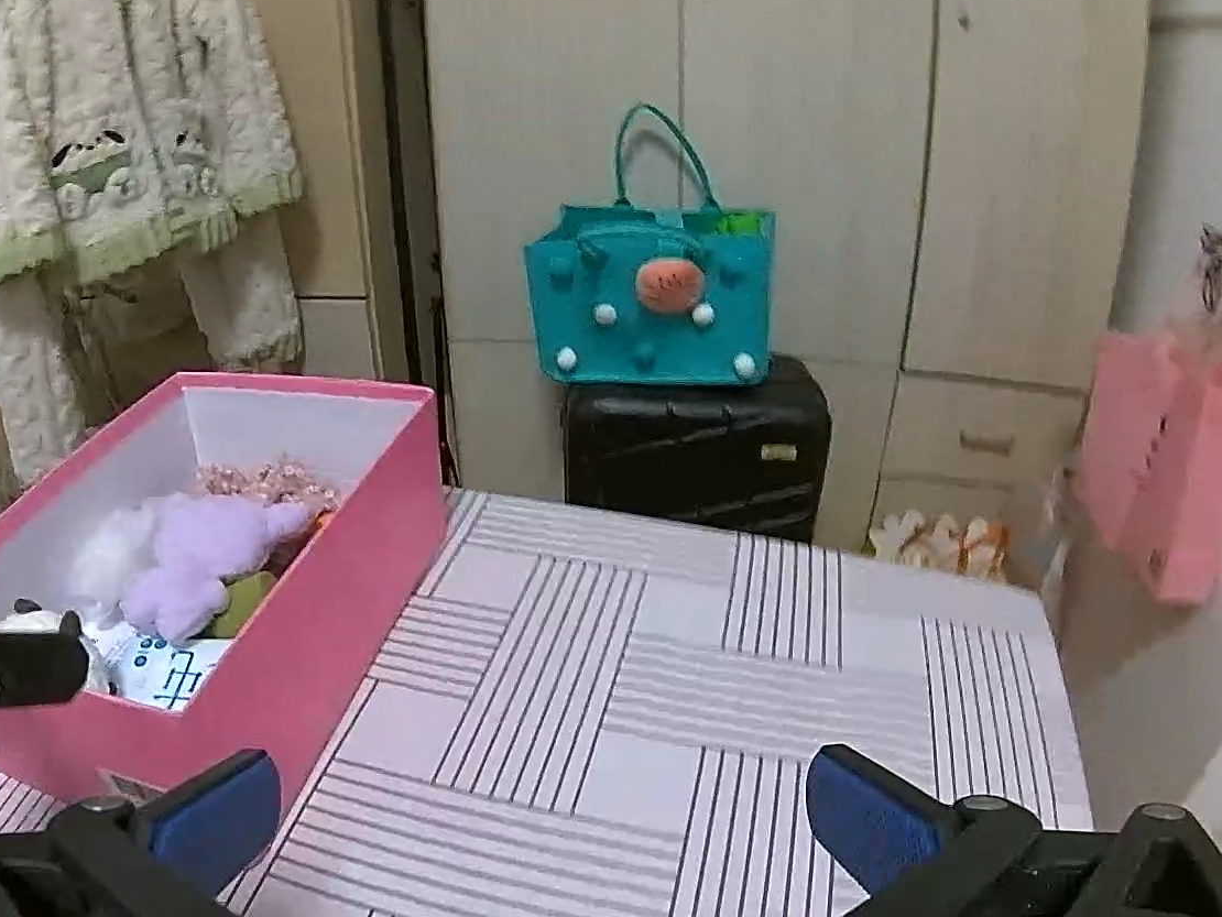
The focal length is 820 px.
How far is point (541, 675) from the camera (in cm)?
45.2
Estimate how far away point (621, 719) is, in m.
0.425
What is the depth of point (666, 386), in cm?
103.1
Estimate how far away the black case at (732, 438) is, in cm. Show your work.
True size ≈ 34.6 cm
Edge pixels: (565, 410), (827, 454)
Size in the image = √((827 - 565)² + (454 - 410)²) = 266 px
Depth = focal length × true size / size in the image = 820 × 34.6 / 266 = 106.7 cm
